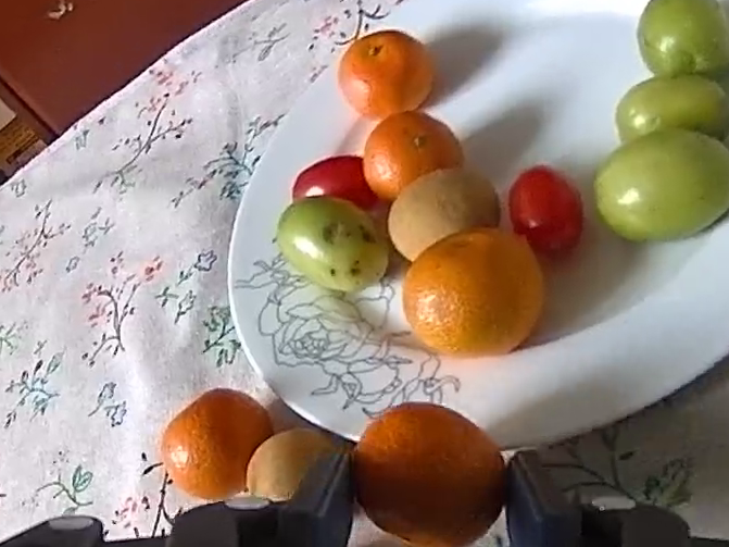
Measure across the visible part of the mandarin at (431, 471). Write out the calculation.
Actual span ≈ 2.4 cm
Edge pixels: (397, 537), (462, 415)
Span in the image = √((462 − 397)² + (537 − 415)²) = 138 px
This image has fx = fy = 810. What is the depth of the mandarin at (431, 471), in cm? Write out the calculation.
Depth = focal length × actual span / span in the image = 810 × 2.4 / 138 = 14.1 cm
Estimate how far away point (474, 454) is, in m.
0.14
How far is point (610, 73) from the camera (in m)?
0.25
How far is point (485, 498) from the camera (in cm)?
13.4
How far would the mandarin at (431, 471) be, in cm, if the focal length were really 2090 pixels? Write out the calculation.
Depth = focal length × actual span / span in the image = 2090 × 2.4 / 138 = 36.3 cm
